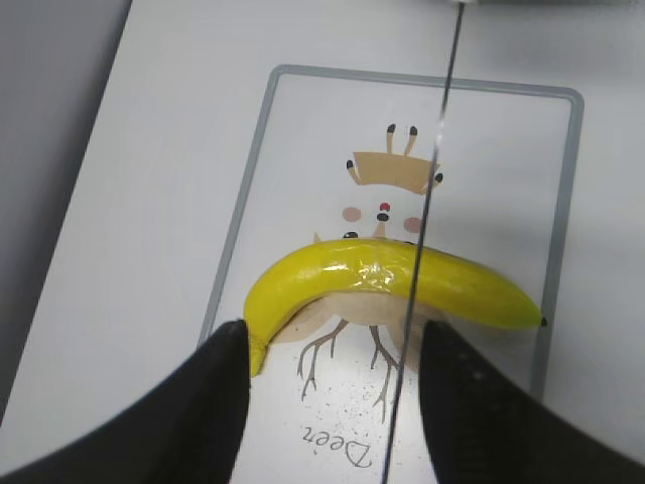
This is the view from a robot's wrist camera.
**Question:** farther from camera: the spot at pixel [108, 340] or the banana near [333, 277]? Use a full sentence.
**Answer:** Depth comparison of the spot at pixel [108, 340] and the banana near [333, 277]: the farther is the spot at pixel [108, 340].

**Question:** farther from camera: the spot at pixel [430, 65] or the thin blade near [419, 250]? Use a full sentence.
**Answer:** Depth comparison of the spot at pixel [430, 65] and the thin blade near [419, 250]: the farther is the spot at pixel [430, 65].

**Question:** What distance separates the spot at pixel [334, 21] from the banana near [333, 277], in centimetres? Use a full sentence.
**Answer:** The estimated distance from the banana near [333, 277] to the spot at pixel [334, 21] is 20.2 centimetres.

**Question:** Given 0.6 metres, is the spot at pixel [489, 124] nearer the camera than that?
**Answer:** Yes.

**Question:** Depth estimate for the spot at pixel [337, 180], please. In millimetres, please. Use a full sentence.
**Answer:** The distance from the camera to the spot at pixel [337, 180] is 349 millimetres.

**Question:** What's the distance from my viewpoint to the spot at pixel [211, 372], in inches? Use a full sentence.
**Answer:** Relative to the camera, the spot at pixel [211, 372] sits at a depth of 3.6 inches.

